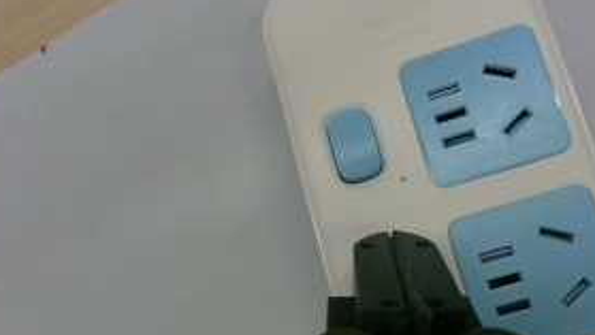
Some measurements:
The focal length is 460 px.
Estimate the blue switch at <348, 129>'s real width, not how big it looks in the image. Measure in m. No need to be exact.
0.01
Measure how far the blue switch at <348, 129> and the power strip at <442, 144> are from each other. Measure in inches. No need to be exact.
1
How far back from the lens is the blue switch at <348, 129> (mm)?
116
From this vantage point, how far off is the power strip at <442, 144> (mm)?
113
